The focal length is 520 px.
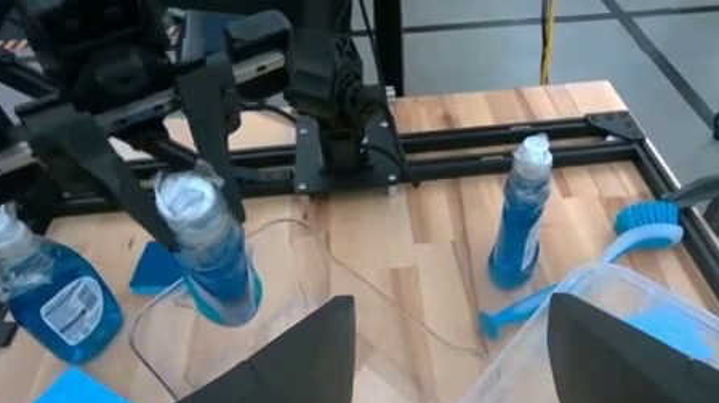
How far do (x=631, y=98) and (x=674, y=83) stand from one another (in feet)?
0.79

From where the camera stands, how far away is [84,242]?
62.8 centimetres

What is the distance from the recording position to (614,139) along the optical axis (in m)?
0.65

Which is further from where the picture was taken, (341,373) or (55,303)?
(55,303)

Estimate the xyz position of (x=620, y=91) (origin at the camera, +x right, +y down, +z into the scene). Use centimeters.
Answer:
(114.4, -48.0, 220.1)

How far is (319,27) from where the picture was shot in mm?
527

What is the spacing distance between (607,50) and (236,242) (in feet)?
8.60

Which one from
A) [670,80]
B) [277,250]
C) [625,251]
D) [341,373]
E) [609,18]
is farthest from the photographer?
[609,18]

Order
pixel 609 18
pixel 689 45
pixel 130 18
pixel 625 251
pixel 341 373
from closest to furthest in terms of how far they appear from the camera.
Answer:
1. pixel 341 373
2. pixel 130 18
3. pixel 625 251
4. pixel 689 45
5. pixel 609 18

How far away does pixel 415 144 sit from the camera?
2.217 feet

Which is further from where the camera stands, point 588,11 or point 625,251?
point 588,11

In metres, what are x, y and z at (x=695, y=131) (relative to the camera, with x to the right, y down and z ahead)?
(1.336, -0.278, 1.958)

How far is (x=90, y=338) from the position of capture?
503 mm

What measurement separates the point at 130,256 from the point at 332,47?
12.72 inches

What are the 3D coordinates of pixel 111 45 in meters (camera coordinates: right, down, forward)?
(-0.120, -0.076, 0.269)

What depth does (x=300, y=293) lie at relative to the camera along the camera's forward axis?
0.54 m

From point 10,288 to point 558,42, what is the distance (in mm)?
2601

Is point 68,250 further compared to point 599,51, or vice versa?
point 599,51

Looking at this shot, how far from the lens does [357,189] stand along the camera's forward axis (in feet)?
2.06

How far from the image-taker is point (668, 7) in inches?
106.74

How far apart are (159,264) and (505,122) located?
1.558ft

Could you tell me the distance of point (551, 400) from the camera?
16.97 inches

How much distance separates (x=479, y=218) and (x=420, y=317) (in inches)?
5.93
